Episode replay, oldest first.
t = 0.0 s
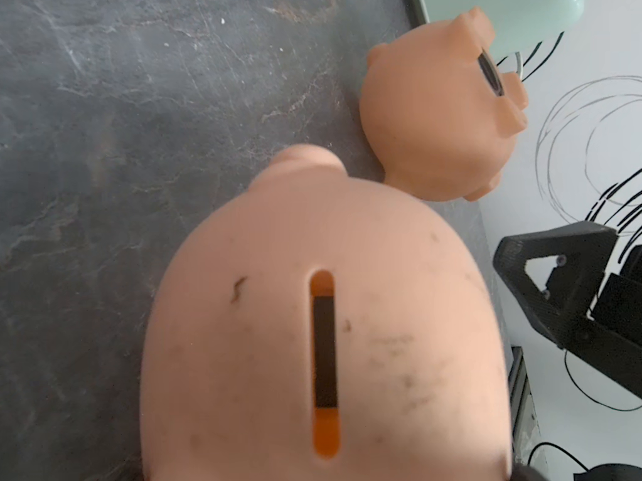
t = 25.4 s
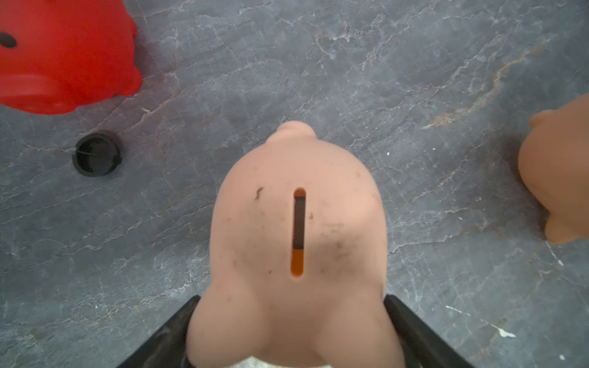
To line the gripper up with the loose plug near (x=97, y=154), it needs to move 7 inches to the left.
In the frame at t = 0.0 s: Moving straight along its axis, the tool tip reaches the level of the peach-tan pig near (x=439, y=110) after 8 inches.
